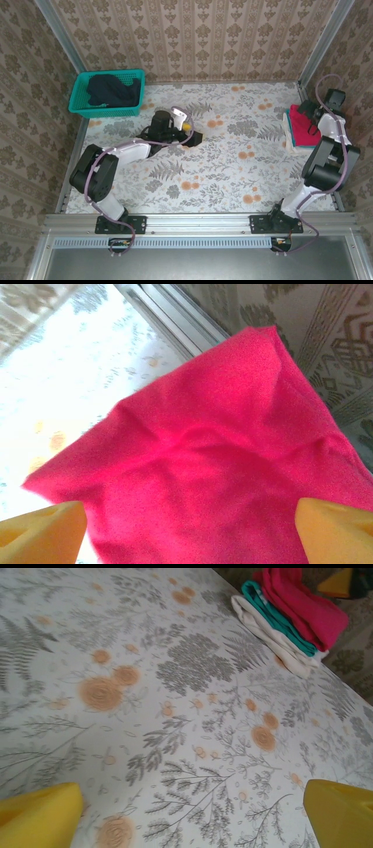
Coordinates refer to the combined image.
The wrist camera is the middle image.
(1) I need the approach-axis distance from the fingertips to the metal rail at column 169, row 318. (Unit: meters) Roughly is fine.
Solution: 0.22 m
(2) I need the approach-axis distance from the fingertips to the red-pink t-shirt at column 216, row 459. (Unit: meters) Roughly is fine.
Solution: 0.04 m
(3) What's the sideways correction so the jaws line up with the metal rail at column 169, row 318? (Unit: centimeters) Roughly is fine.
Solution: 2 cm left
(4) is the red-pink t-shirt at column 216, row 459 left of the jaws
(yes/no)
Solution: no
